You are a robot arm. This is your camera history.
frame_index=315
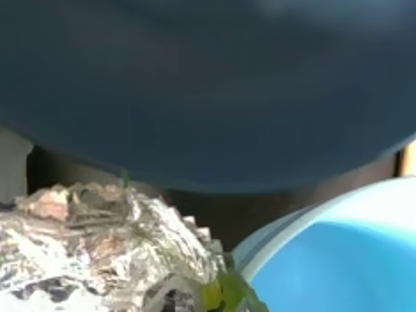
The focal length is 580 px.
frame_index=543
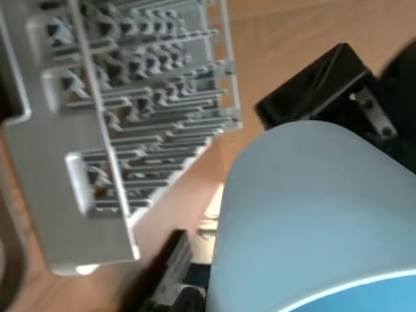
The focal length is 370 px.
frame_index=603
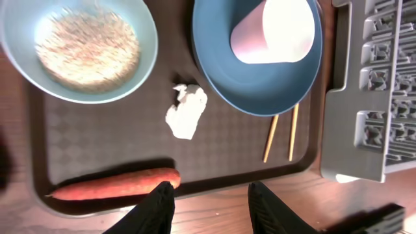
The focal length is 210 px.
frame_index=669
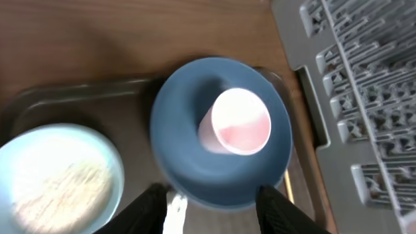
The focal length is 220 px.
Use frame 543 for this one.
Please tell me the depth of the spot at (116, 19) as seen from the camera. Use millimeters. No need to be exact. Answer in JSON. {"answer_mm": 493}
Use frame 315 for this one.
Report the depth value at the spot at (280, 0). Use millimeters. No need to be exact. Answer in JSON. {"answer_mm": 182}
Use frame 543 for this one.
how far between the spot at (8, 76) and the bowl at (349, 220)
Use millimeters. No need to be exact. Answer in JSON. {"answer_mm": 317}
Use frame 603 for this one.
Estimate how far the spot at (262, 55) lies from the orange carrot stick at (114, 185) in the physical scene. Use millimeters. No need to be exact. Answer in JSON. {"answer_mm": 218}
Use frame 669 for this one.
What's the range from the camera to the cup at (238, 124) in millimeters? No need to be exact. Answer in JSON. {"answer_mm": 244}
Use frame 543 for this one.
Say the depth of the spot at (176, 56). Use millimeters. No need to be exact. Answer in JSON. {"answer_mm": 679}
